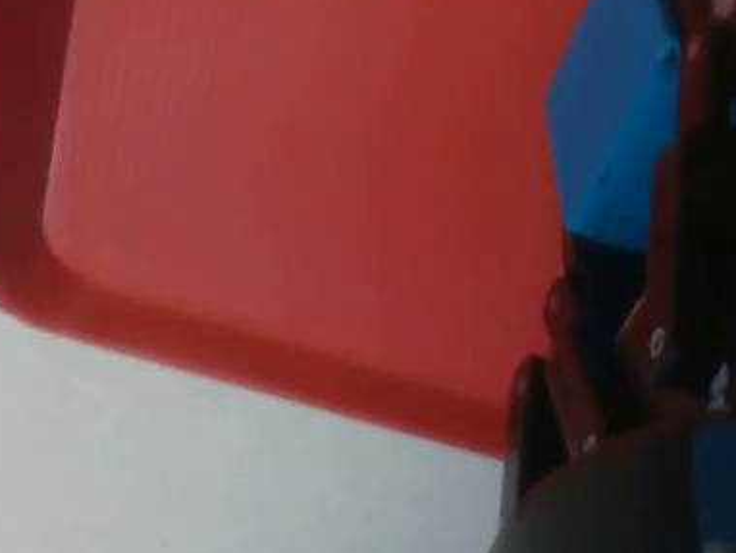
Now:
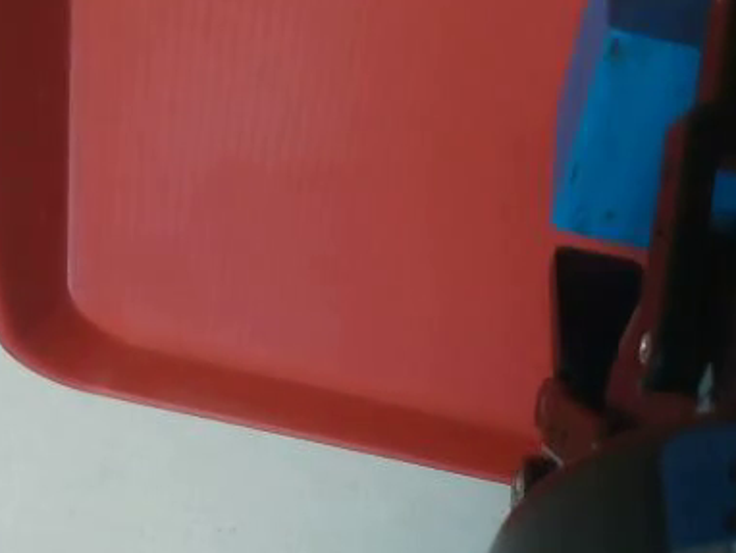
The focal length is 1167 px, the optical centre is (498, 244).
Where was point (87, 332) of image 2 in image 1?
[57, 273]
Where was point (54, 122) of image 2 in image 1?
[50, 49]
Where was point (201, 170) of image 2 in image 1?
[193, 110]
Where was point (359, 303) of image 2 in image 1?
[339, 257]
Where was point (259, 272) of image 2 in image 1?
[241, 220]
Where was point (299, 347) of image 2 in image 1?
[273, 301]
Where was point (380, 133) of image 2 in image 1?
[378, 83]
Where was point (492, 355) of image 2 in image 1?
[466, 317]
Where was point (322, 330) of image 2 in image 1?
[299, 283]
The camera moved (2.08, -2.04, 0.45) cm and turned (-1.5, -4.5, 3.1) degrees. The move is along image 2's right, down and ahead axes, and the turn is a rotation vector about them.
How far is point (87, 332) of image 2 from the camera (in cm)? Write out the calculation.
In image 1: (57, 273)
Lens distortion: small
Corrected for the turn = (57, 273) rotated by (1.5, 4.5, -3.1) degrees = (160, 263)
Disparity in x = 160 − 87 = 73 px
Pixels from centre = 160 − 498 = -338 px
Depth = (focal length × move right − pixels from centre × move ahead) / disparity = (1167 × 2.08 − (-338) × 0.45) / 73 = (2427.36 − (-152.1)) / 73 = 2579.46 / 73 = 35.3 cm
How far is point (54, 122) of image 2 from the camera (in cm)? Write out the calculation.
In image 1: (50, 49)
Lens distortion: small
Corrected for the turn = (50, 49) rotated by (1.5, 4.5, -3.1) degrees = (140, 45)
Disparity in x = 140 − 54 = 86 px
Pixels from centre = 140 − 498 = -358 px
Depth = (focal length × move right − pixels from centre × move ahead) / disparity = (1167 × 2.08 − (-358) × 0.45) / 86 = (2427.36 − (-161.1)) / 86 = 2588.46 / 86 = 30.1 cm
